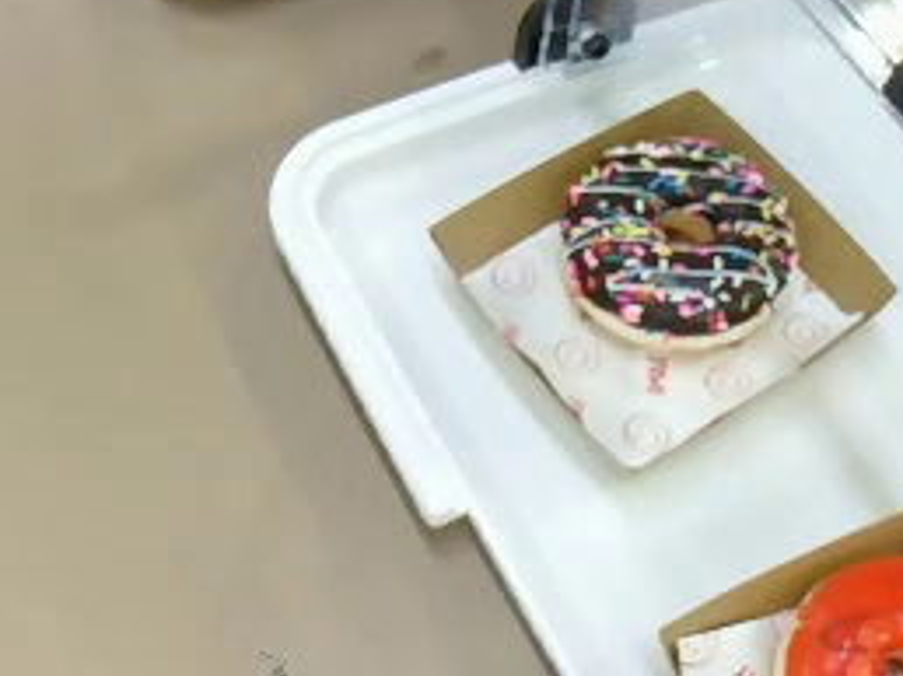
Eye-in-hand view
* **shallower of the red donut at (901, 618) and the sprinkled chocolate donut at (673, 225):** red donut
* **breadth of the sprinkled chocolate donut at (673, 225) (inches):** 3.5
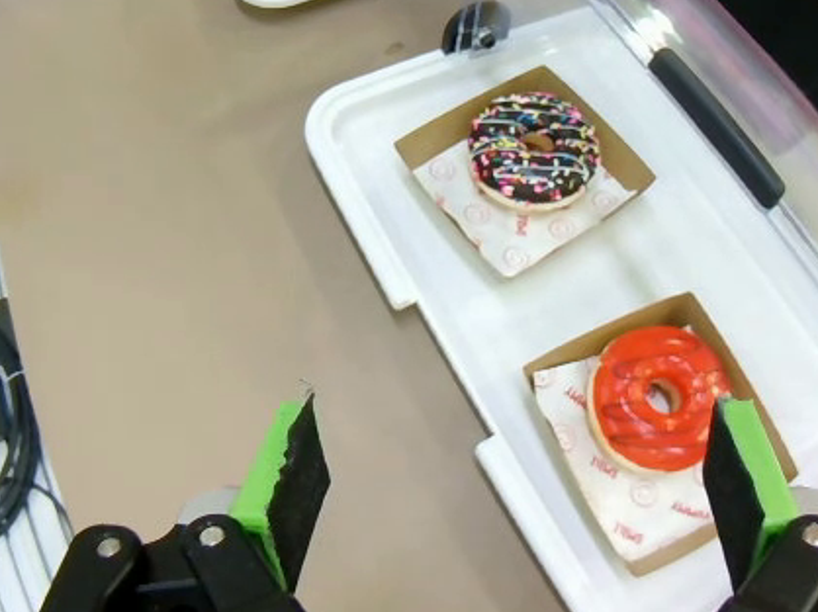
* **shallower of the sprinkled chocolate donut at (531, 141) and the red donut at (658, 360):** red donut
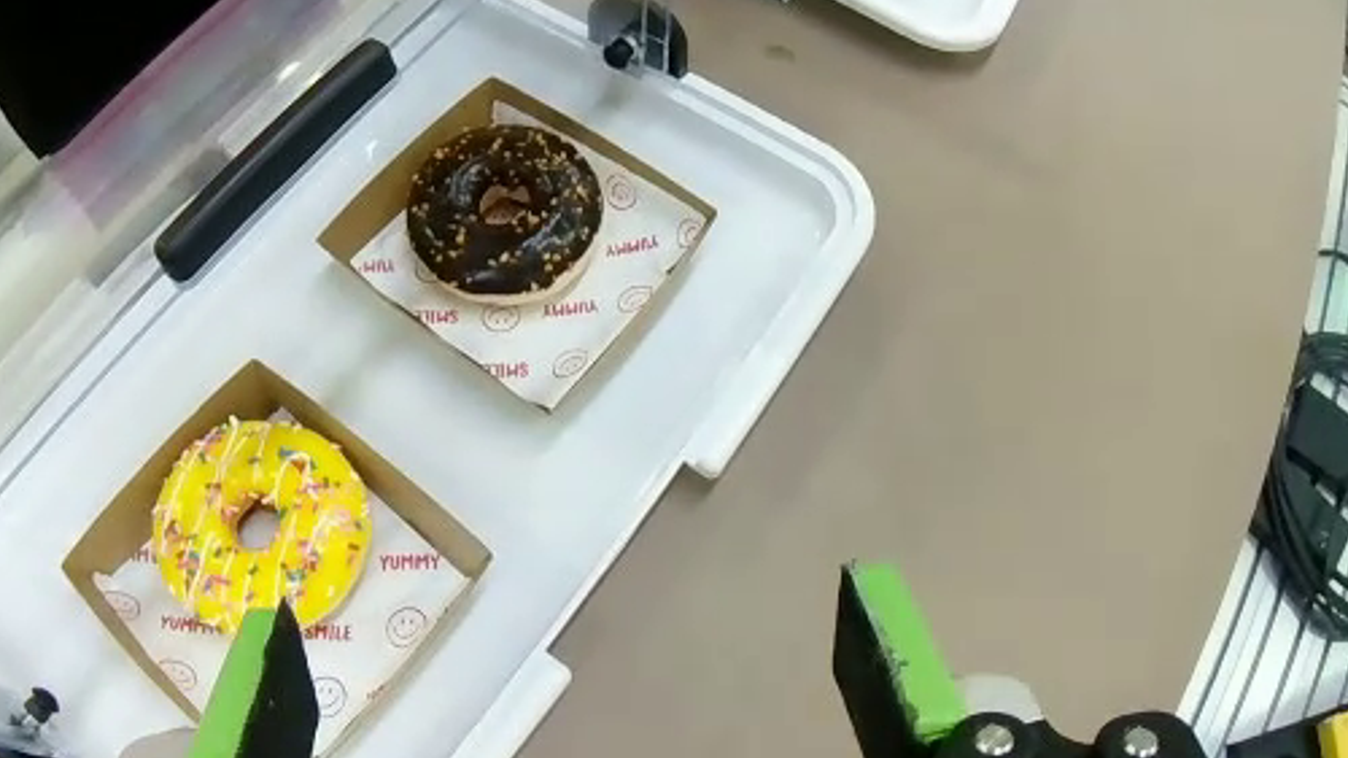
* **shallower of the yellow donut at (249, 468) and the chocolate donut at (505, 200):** yellow donut
